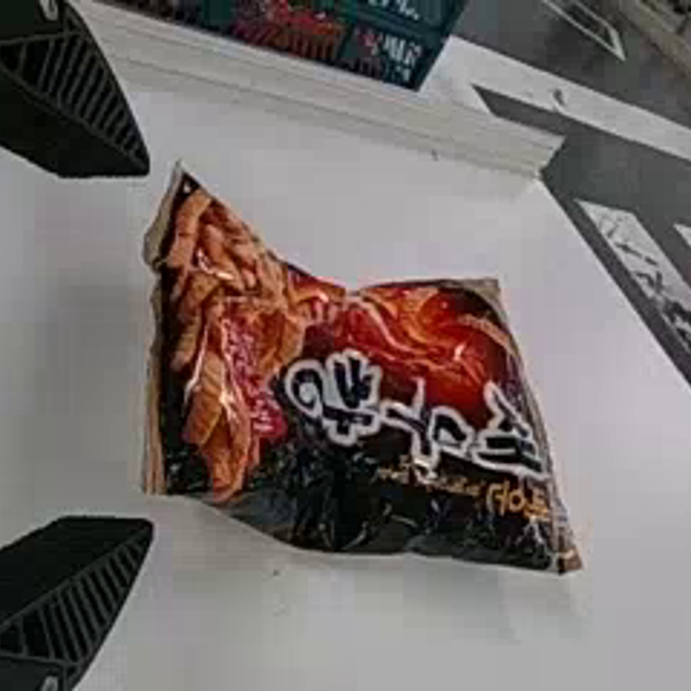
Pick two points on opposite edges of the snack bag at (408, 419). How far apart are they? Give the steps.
Real span ≈ 18.1 cm
Edges: (157, 327), (551, 472)
Span in the image = √((551 - 157)² + (472 - 327)²) = 420 px
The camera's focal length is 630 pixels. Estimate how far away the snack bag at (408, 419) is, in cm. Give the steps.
Depth = focal length × real span / span in the image = 630 × 18.1 / 420 = 27.1 cm
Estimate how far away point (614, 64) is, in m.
4.930
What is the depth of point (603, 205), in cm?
283.7
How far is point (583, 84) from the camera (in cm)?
408.6
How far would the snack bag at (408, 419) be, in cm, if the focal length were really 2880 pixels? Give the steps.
Depth = focal length × real span / span in the image = 2880 × 18.1 / 420 = 124.1 cm
